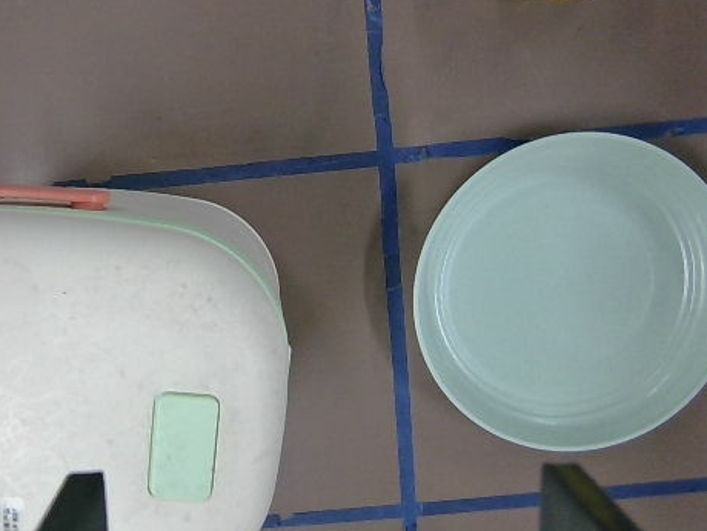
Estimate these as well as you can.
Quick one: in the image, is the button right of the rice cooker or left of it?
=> right
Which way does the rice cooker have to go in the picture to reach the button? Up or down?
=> down
